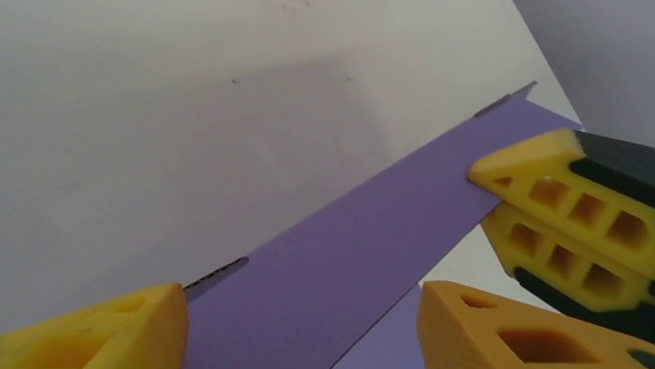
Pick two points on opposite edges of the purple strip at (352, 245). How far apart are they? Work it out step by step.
Actual size ≈ 3.6 cm
Edges: (318, 210), (402, 296)
Apparent size = √((402 - 318)² + (296 - 210)²) = 120 px
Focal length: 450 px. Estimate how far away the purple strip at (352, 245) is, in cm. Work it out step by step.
Depth = focal length × actual size / apparent size = 450 × 3.6 / 120 = 13.5 cm
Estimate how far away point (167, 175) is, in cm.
25.0
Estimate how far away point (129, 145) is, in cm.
24.4
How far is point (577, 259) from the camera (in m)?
0.147
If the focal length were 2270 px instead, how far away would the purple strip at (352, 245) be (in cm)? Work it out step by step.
Depth = focal length × actual size / apparent size = 2270 × 3.6 / 120 = 68.1 cm
